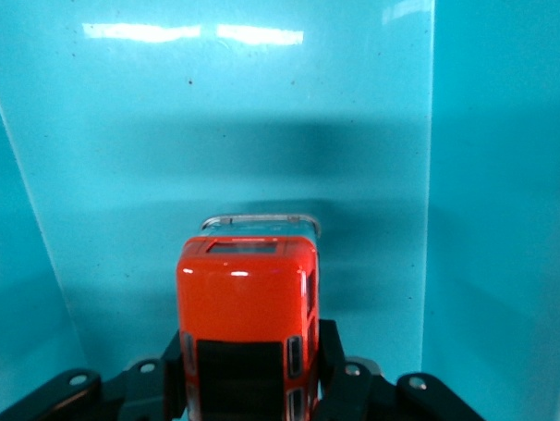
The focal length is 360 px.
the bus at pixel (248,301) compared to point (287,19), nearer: The bus at pixel (248,301)
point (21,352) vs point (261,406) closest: Point (261,406)
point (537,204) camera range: 12.0 cm
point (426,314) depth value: 22.0 cm
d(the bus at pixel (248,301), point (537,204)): 10.3 cm
